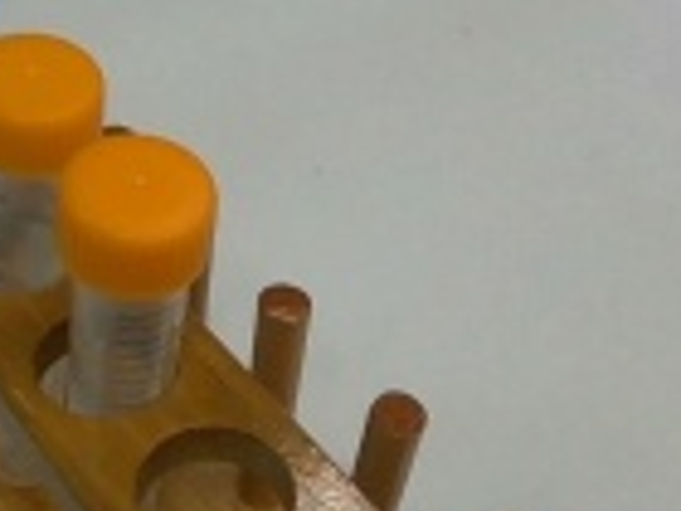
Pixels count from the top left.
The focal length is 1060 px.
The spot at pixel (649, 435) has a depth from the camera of 28 cm.
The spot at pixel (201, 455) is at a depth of 16 cm.
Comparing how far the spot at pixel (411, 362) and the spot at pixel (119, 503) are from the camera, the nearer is the spot at pixel (119, 503).
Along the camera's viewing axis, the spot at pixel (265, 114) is 36 cm out.
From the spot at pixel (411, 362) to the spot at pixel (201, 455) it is 13 cm.
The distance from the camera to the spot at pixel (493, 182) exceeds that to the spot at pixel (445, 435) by 8 cm.
